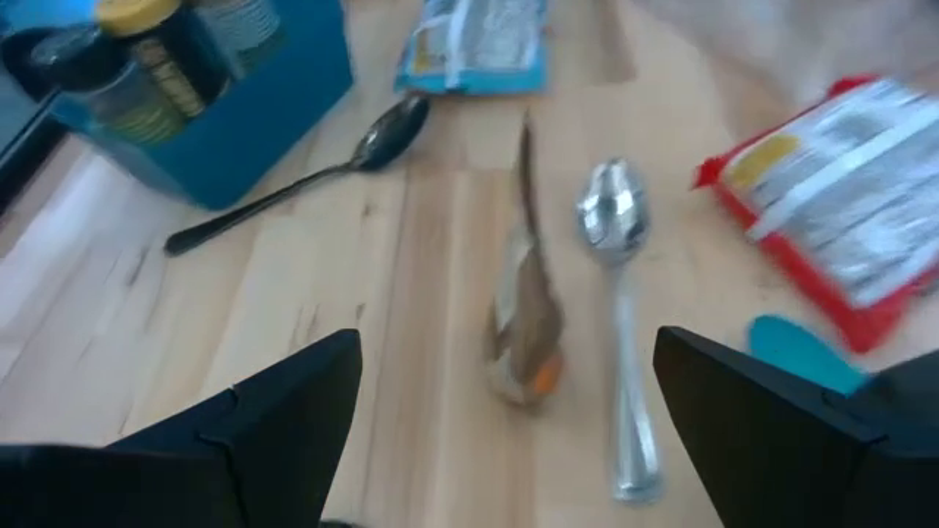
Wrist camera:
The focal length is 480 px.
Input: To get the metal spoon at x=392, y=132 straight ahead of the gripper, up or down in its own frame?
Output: up
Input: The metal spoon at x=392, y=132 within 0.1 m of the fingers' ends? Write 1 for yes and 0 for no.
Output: 0
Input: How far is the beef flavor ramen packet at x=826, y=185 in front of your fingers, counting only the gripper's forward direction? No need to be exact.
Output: 0.13 m
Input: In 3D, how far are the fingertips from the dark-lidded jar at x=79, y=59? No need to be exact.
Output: 0.32 m
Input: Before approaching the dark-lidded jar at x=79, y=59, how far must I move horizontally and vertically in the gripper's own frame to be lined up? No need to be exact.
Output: 0.24 m to the left and 0.08 m up
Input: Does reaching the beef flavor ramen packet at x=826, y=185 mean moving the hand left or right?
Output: right
